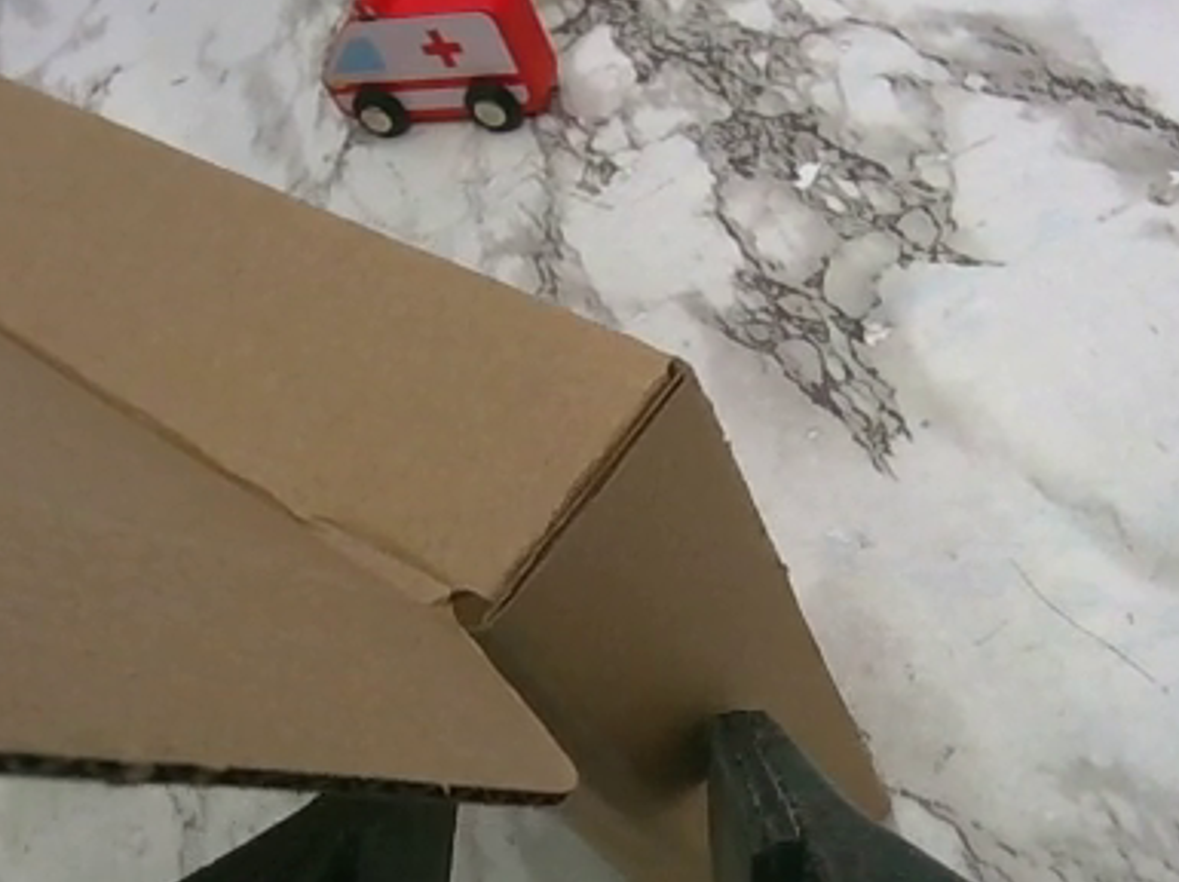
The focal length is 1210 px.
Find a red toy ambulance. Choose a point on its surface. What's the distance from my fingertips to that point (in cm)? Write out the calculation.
Where the fingertips would meet: at (581, 730), depth ≈ 14.9 cm
Red toy ambulance: at (451, 47), depth ≈ 32.6 cm
Forward = object depth - fingertip depth = 32.6 - 14.9 = 17.7 cm
Right of the fingertips ≈ -4.4 cm
Down from the fingertips ≈ -16.3 cm
Total distance = sqrt(forward^2 + right^2 + down^2) = sqrt(17.7^2 + (-4.4)^2 + (-16.3)^2) = 24.5 cm
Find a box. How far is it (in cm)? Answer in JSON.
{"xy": [356, 552], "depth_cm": 11.2}
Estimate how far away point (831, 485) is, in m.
0.254
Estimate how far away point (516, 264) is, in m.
0.316
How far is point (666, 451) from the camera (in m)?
0.113
